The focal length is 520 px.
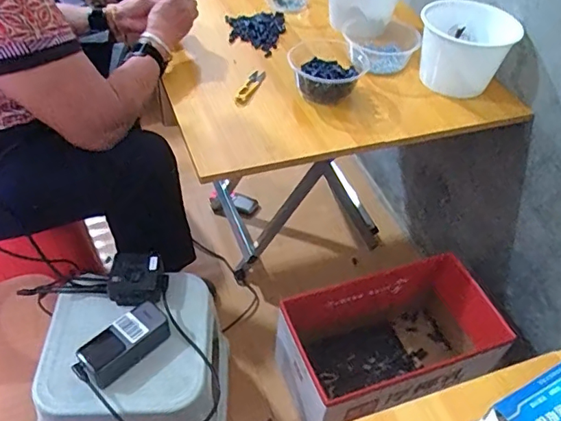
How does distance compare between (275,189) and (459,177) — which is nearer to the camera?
(459,177)

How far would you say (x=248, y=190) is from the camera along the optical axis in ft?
4.550

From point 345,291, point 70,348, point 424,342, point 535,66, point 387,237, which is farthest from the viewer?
point 387,237

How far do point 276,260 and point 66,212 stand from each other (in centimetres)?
54.3

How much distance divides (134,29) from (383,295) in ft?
2.466

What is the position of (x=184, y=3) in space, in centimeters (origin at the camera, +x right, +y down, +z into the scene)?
(-17.7, -38.2, 95.4)

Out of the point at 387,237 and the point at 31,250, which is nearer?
the point at 31,250

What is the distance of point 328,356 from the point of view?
3.564 feet

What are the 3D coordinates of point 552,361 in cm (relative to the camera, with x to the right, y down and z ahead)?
(28.2, 15.6, 53.6)

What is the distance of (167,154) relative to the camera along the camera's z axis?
0.898 m

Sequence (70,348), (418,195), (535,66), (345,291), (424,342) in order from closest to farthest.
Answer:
1. (70,348)
2. (535,66)
3. (345,291)
4. (424,342)
5. (418,195)

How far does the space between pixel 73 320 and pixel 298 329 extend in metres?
0.417

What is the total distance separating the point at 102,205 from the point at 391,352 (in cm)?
65.1

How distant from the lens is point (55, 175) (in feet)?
2.822

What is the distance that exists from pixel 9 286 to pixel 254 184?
63.4 centimetres

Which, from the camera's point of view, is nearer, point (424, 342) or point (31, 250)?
point (31, 250)

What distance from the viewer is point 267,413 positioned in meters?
1.012

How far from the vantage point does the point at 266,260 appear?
1275 millimetres

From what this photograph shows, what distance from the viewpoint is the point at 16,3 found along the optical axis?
701 mm

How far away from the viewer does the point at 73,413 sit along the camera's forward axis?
73.7cm

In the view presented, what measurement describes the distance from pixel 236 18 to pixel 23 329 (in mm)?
813

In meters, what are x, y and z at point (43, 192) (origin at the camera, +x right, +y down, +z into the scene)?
(-0.398, -0.031, 0.867)

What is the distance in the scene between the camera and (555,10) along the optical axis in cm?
81.8
